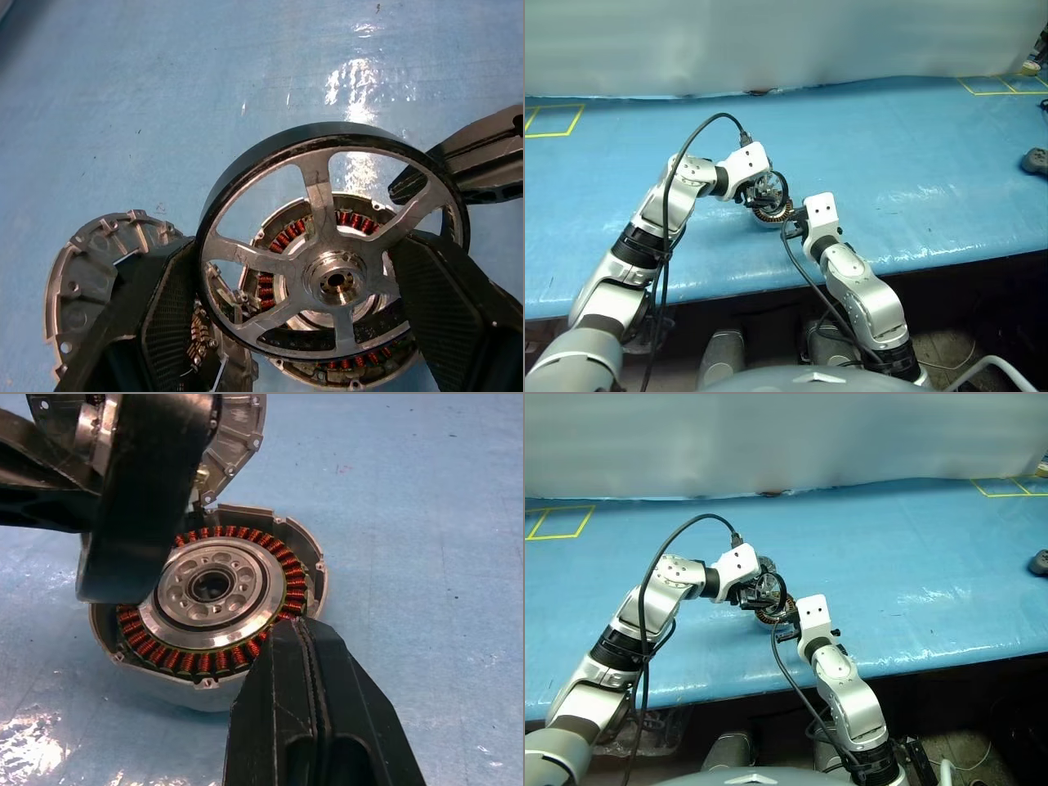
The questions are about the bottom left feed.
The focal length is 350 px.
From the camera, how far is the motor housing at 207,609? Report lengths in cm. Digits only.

14.0

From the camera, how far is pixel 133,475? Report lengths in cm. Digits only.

6.6

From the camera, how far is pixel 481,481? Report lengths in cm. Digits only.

22.7

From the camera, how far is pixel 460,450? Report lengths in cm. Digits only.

25.3

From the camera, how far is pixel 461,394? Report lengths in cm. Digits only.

30.8

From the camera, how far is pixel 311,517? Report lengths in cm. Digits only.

21.8

